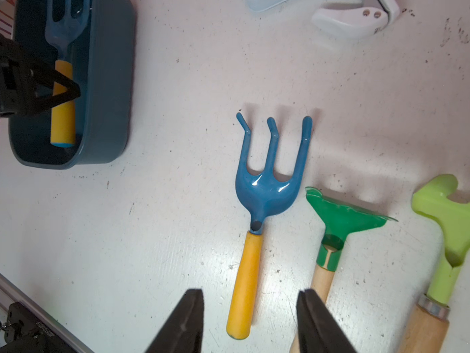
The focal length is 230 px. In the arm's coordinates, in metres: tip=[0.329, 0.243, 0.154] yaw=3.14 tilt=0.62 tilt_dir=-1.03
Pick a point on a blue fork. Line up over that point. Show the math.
Blue fork: at (267, 189)
Going straight down, the gripper lands at: (305, 236)
Gap right in the image ≈ -0.037 m
Gap up in the image ≈ 0.044 m
Image right, in the arm's axes = (cos(yaw), sin(yaw)) = (cos(3.14), sin(3.14)) = (-1.000, 0.002)
Image up, in the arm's axes = (-sin(yaw), cos(yaw)) = (-0.002, -1.000)
Move = gap right · image right + gap up · image up = -0.037 · (-1.000, 0.002) + 0.044 · (-0.002, -1.000) = (0.037, -0.044) m
New position = tip + move = (0.329, 0.243) + (0.037, -0.044) = (0.366, 0.199) m
Distance to move = √(0.037² + (-0.044)²) = 0.057 m
Lined up already (within 0.02 m)? 0.057 ≥ 0.02, so no
